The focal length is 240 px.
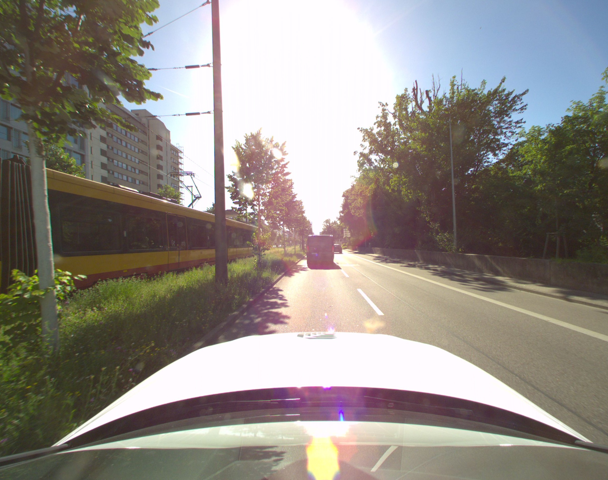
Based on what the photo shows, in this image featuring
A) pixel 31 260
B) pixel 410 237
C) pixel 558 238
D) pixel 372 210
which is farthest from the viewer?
pixel 372 210

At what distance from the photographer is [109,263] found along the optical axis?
24.2 feet

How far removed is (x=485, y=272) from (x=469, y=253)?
4.44 feet

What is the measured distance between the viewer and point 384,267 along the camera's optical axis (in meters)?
14.6

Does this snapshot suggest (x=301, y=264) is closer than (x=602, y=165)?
Yes

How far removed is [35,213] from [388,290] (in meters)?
7.70

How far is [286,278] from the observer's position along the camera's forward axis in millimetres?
10711

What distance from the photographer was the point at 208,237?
15.7 meters

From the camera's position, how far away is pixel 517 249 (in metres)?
11.2

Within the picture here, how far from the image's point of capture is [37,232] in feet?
9.77

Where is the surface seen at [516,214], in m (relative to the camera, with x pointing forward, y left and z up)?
(11.26, -10.39, 1.22)

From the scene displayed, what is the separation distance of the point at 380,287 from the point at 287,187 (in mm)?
7281

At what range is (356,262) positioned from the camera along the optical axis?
1904 cm

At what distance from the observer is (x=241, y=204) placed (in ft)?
41.3

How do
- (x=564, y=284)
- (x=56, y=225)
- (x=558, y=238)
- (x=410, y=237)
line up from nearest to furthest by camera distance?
(x=56, y=225)
(x=564, y=284)
(x=558, y=238)
(x=410, y=237)

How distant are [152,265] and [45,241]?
6778 millimetres

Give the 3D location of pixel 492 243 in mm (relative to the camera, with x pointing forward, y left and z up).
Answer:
(12551, -10255, -208)

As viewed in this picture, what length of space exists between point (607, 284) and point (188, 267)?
48.1ft

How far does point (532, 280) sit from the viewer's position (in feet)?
25.9

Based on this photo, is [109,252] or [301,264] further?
[301,264]

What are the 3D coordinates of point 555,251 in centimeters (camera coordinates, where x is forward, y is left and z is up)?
(1086, -1196, -56)

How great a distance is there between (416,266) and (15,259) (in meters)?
16.7
